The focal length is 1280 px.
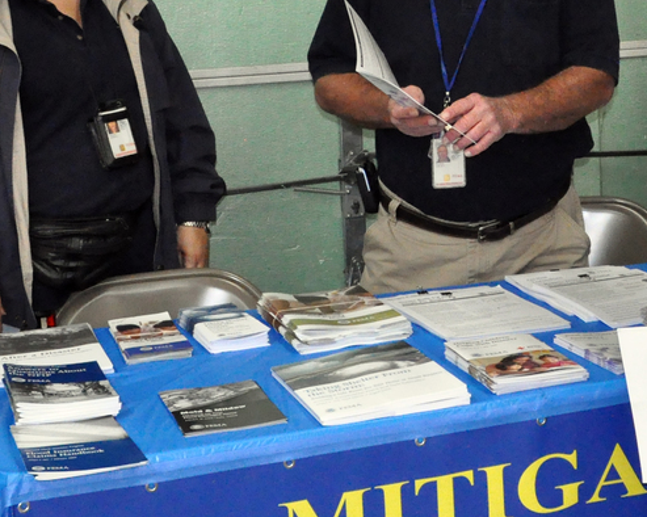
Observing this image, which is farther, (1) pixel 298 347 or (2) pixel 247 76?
(2) pixel 247 76

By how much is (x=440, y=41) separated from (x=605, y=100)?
1.33ft

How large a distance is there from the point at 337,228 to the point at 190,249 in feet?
2.13

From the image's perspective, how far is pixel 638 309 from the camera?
2.37 metres

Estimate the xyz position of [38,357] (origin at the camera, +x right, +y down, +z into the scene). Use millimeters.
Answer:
(-487, 169, 2260)

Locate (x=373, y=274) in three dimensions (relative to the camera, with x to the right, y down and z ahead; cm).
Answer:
(12, 4, 309)

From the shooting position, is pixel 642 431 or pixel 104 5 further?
pixel 104 5

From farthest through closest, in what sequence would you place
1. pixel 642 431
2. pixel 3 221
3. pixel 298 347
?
pixel 3 221
pixel 298 347
pixel 642 431

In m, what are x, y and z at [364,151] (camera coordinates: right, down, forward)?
(0.12, -0.31, 3.65)

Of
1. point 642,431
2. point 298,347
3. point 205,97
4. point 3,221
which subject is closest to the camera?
point 642,431

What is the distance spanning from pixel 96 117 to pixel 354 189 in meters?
0.96

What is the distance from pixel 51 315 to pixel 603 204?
4.71 feet

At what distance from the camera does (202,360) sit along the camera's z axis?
227 centimetres

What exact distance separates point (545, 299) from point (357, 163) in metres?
0.90

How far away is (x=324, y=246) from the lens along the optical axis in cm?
372

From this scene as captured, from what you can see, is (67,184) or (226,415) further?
(67,184)

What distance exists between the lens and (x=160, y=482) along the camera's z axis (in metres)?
1.87

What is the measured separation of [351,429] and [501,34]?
4.15ft

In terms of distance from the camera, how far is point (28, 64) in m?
2.90

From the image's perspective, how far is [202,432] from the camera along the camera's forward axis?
1.91m

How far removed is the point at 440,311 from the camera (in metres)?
2.46

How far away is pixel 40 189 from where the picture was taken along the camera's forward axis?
9.73 feet

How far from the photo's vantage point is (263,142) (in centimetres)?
363
